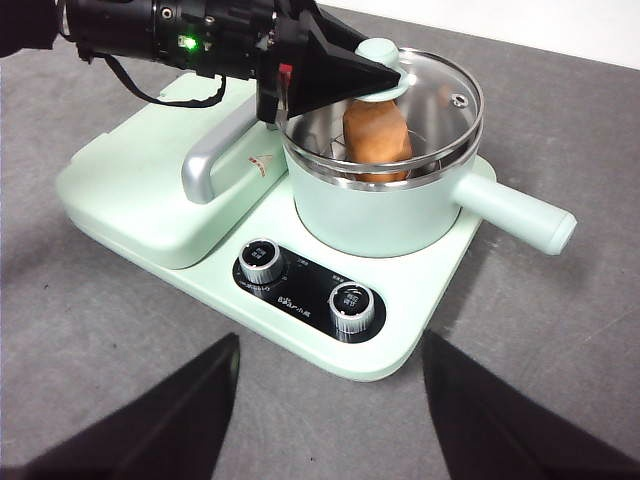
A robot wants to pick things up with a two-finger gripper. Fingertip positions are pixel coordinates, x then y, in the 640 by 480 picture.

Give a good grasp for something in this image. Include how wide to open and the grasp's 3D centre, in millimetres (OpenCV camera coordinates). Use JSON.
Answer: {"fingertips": [[236, 243], [292, 286]], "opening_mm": 68, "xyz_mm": [-53, 21, 370]}

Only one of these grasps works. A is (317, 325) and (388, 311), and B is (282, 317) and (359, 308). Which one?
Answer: A

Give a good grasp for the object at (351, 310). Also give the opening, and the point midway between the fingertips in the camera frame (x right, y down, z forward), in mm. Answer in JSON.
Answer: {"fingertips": [[315, 311], [386, 310]], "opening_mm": 53, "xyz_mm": [18, 55, 338]}

